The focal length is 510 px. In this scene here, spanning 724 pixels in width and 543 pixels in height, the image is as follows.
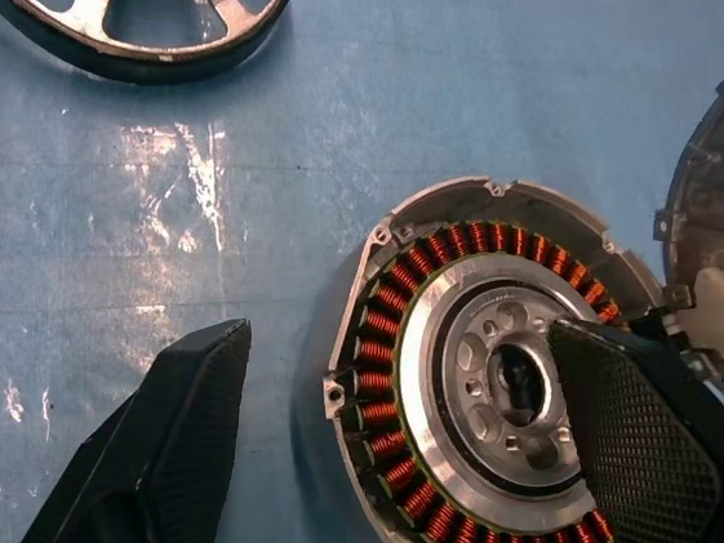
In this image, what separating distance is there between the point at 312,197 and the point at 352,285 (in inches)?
1.65

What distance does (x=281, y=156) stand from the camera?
148mm

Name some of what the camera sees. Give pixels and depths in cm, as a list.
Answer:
- motor housing (492, 382): 12.8 cm

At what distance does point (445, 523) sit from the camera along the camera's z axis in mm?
108

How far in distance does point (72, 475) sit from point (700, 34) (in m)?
0.326

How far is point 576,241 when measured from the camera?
0.485 feet

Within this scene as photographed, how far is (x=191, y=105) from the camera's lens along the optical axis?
141 millimetres

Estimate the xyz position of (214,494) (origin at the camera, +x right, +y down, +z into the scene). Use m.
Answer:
(-0.022, 0.033, 0.074)

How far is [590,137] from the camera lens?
20.7 centimetres

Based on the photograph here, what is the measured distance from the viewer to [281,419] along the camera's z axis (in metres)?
0.125

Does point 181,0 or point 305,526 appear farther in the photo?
point 181,0

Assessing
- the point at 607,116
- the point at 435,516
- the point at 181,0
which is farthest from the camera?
the point at 607,116

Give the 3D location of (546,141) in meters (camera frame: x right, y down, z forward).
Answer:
(0.070, -0.050, 0.197)

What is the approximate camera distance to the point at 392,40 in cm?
17.8

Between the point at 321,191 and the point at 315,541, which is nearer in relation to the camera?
the point at 315,541

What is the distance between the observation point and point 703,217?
131mm

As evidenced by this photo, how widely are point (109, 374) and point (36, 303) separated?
2.3 centimetres

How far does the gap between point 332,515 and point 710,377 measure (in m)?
0.095
